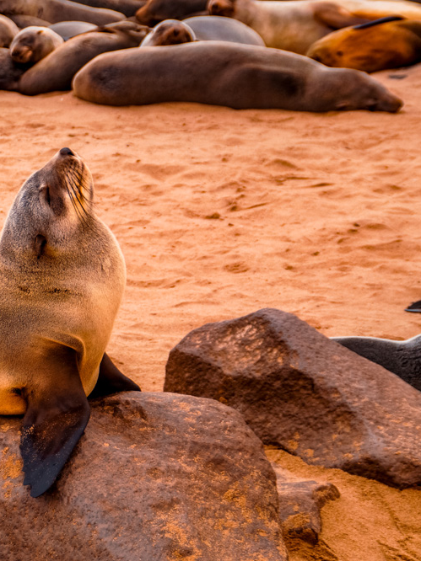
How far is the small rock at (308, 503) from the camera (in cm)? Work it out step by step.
Edge pixels: (273, 469), (339, 492)
Real size ≈ 24.0 cm
Size in the image = √((339 − 273)² + (492 − 469)²) = 70 px
Focal length ≈ 1470 px
Distance = focal length × real size / size in the image = 1470 × 24.0 / 70 = 504.0 cm
